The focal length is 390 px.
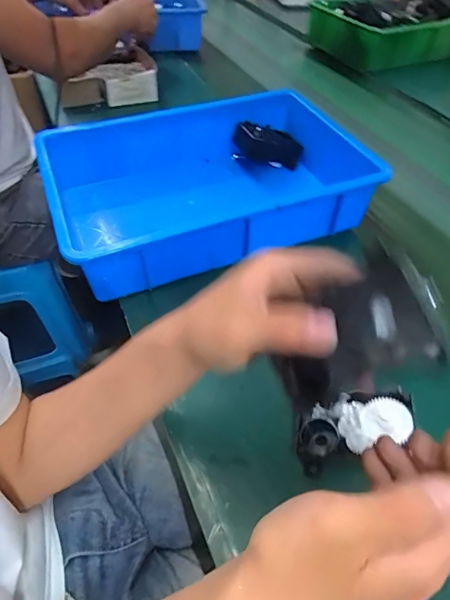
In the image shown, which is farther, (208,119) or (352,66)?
(352,66)

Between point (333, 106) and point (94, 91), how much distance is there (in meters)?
0.54

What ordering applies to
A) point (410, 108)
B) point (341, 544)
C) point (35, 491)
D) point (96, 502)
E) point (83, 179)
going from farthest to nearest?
1. point (410, 108)
2. point (83, 179)
3. point (96, 502)
4. point (35, 491)
5. point (341, 544)

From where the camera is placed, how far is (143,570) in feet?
1.35

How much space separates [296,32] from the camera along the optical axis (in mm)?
1223

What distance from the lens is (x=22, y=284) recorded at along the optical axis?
90.9cm

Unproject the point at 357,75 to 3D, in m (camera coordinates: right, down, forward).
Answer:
(0.353, -0.597, 1.051)

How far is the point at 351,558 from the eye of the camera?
0.18 metres

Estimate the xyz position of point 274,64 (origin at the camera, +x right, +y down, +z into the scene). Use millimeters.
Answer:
(134, -639, 1071)

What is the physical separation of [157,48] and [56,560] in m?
1.12

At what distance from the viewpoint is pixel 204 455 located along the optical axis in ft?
1.22

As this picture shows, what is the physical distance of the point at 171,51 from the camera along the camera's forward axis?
1.02 m

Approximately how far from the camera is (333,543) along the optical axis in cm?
18.0

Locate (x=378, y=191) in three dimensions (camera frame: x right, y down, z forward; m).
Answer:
(0.246, -0.175, 0.631)

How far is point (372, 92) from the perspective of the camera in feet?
3.20

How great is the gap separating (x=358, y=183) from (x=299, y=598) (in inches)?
17.02

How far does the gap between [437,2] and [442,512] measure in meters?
1.44

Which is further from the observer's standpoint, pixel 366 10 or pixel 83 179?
pixel 366 10

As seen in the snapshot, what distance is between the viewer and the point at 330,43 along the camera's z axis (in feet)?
3.55

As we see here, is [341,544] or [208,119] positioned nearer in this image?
[341,544]

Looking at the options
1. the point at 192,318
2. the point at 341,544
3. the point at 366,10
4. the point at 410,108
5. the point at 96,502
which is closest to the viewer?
the point at 341,544

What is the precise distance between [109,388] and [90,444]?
58mm

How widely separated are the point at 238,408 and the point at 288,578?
0.23 metres
